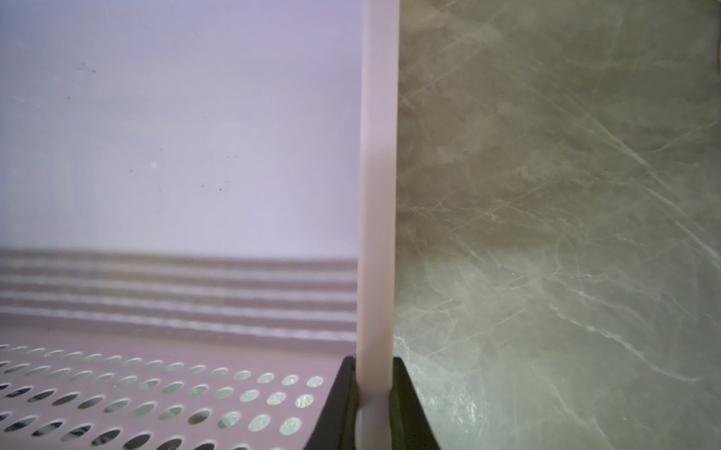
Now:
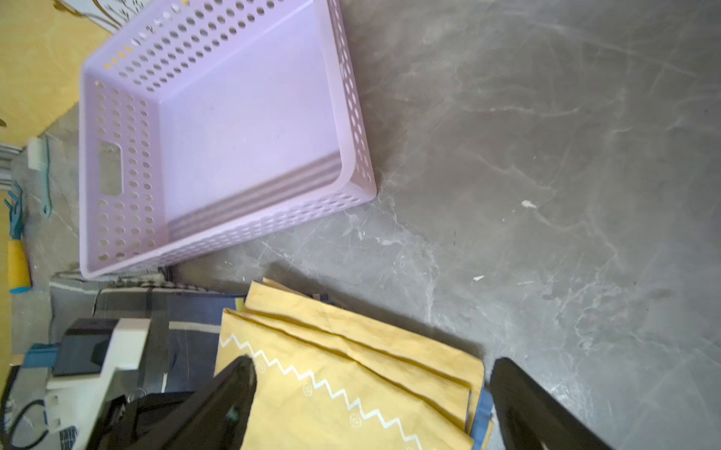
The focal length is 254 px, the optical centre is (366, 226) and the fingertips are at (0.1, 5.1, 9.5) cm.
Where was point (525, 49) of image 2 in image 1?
[661, 263]
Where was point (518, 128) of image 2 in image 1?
[616, 370]
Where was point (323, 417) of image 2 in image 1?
out of view
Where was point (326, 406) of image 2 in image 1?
out of view
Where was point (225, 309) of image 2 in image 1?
out of view
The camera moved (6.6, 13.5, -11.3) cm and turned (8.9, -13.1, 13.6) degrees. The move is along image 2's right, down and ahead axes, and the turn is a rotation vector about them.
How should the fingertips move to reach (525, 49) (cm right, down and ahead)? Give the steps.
Match in image 1: (661, 263)
Lens distortion: small
With the camera's turn undone = (661, 263) rotated by (-8.9, 13.1, -13.6) degrees = (866, 217)
Parallax in x = 866 - 525 = 341 px
Pixels from centre = 866 - 366 = 500 px
Depth = (focal length * move right - pixels from centre * move ahead) / parallax = (254 * 6.6 - 500 * (-11.3)) / 341 = (1676.4 - (-5650)) / 341 = 7326.4 / 341 = 21.5 cm
Right of the camera ≈ 13.5 cm
Down from the camera ≈ -14.0 cm
From the fingertips = (right, down, depth) - fingertips = (13.5, -14.0, 21.5) - (0.1, 5.1, 9.5) = (13.4, -19.1, 12.0) cm
Between the fingers? no
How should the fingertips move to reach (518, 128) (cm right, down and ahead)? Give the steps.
Match in image 1: (616, 370)
Lens distortion: small
With the camera's turn undone = (616, 370) rotated by (-8.9, 13.1, -13.6) degrees = (865, 389)
Parallax in x = 865 - 518 = 347 px
Pixels from centre = 865 - 366 = 499 px
Depth = (focal length * move right - pixels from centre * move ahead) / parallax = (254 * 6.6 - 499 * (-11.3)) / 347 = (1676.4 - (-5638.7)) / 347 = 7315.1 / 347 = 21.1 cm
Right of the camera ≈ 12.6 cm
Down from the camera ≈ -7.6 cm
From the fingertips = (right, down, depth) - fingertips = (12.6, -7.6, 21.1) - (0.1, 5.1, 9.5) = (12.5, -12.7, 11.6) cm
Between the fingers? no
